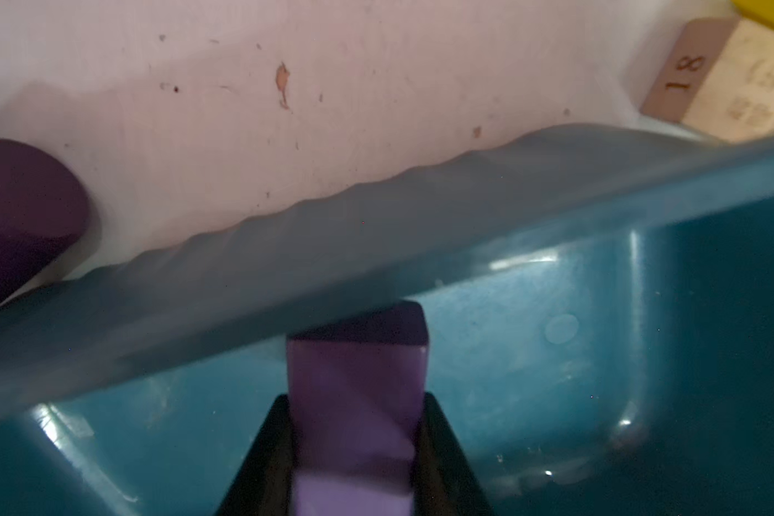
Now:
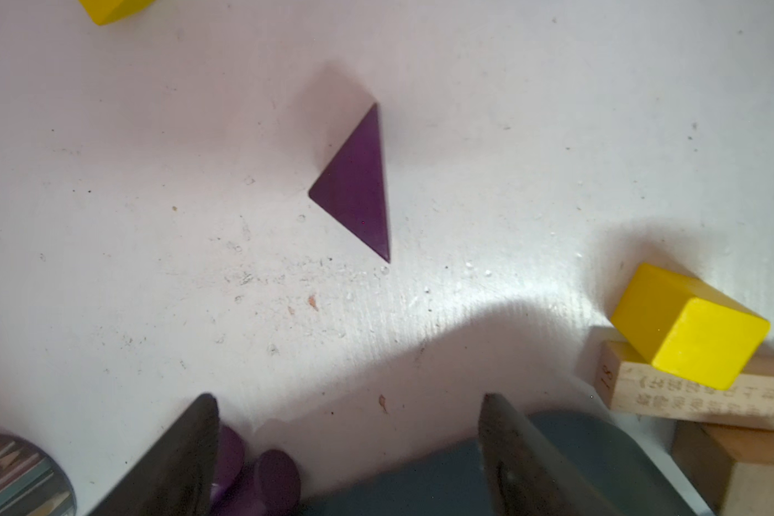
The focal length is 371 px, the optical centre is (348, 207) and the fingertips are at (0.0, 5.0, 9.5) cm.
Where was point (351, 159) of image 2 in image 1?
out of view
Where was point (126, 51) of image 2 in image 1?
out of view
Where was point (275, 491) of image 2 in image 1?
[16, 200]
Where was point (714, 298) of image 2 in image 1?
out of view
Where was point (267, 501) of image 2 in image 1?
out of view
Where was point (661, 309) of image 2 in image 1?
out of view
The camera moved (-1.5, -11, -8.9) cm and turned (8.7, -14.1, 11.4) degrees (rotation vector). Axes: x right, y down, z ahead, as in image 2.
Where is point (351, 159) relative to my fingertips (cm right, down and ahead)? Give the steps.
Same point in image 1: out of view, so can't triangulate
Estimated depth ≈ 13.6 cm
Right of the camera ≈ 0.1 cm
Down from the camera ≈ -1.6 cm
From the fingertips = (right, down, depth) - fingertips = (0.1, -1.6, 13.6) - (0.0, 5.0, 9.5) = (0.1, -6.6, 4.1) cm
Between the fingers? no
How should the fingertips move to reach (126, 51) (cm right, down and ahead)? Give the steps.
Same point in image 1: out of view, so can't triangulate
Estimated depth ≈ 16.6 cm
Right of the camera ≈ -10.0 cm
Down from the camera ≈ -6.5 cm
From the fingertips = (right, down, depth) - fingertips = (-10.0, -6.5, 16.6) - (0.0, 5.0, 9.5) = (-10.0, -11.5, 7.1) cm
Between the fingers? no
